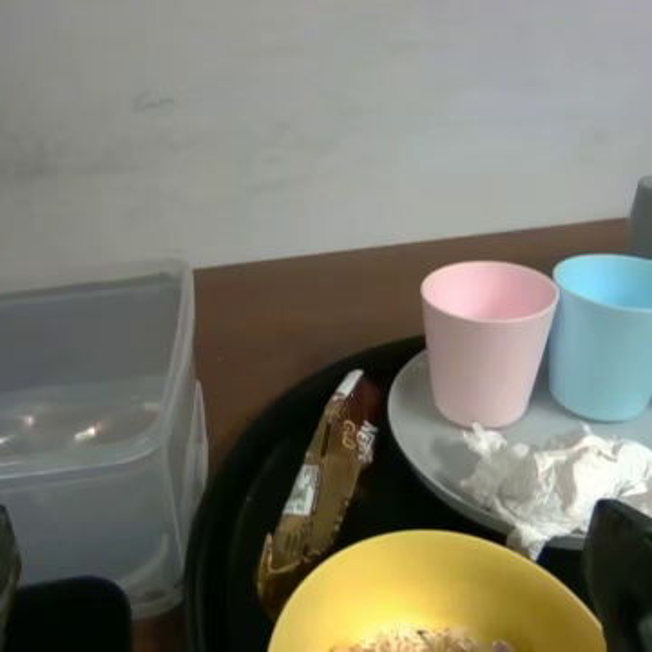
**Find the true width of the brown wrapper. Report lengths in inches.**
1.3 in.

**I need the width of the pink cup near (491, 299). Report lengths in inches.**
2.5 in.

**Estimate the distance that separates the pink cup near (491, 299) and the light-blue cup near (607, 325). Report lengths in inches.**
2.7 in.

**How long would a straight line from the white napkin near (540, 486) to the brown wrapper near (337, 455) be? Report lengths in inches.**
4.3 in.

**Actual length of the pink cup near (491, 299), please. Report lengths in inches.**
3.9 in.

